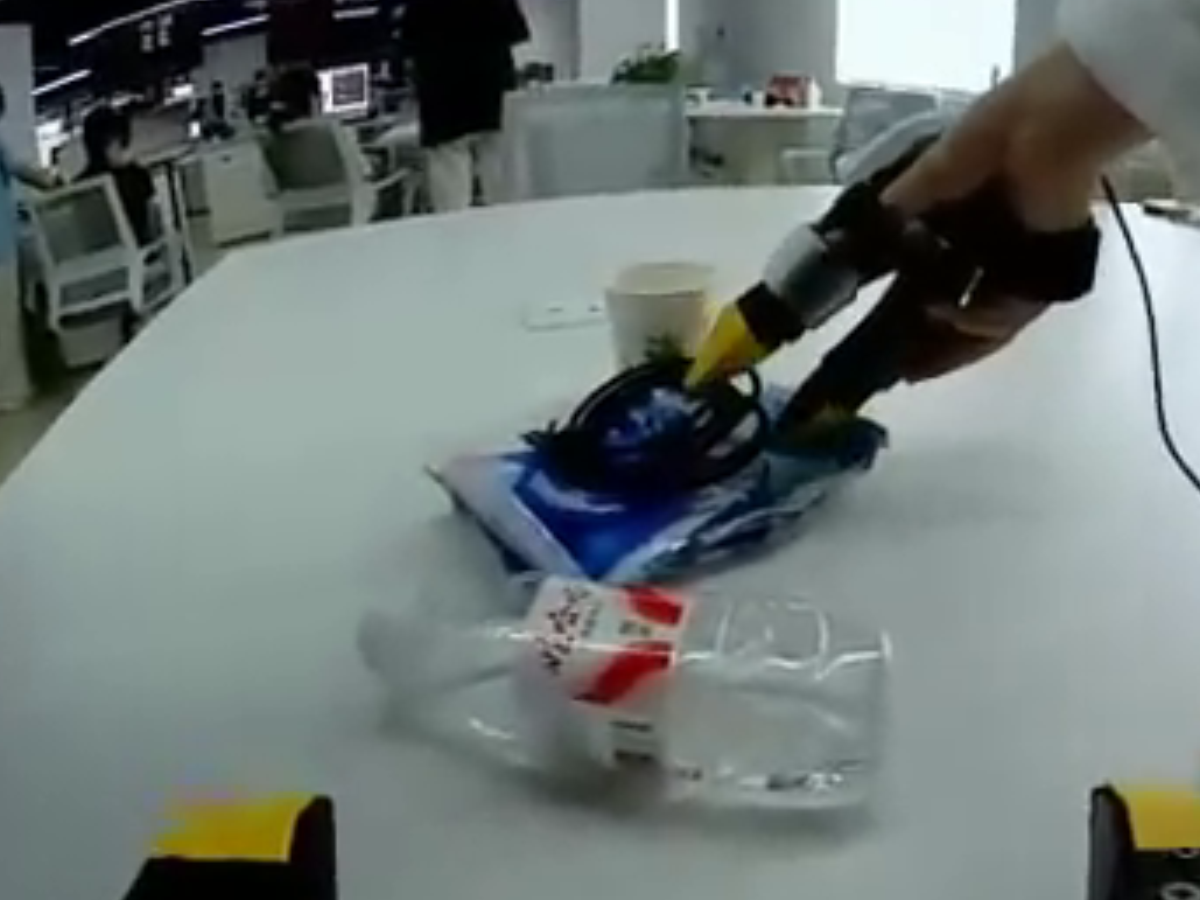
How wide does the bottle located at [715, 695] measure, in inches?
Probably around 2.3 in.
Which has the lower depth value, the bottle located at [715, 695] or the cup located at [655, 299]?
The closer one is the bottle.
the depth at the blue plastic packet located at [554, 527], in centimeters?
Roughly 29.1 cm from the viewpoint.
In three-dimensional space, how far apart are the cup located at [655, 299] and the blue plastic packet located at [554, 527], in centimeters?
Around 17.1 cm.
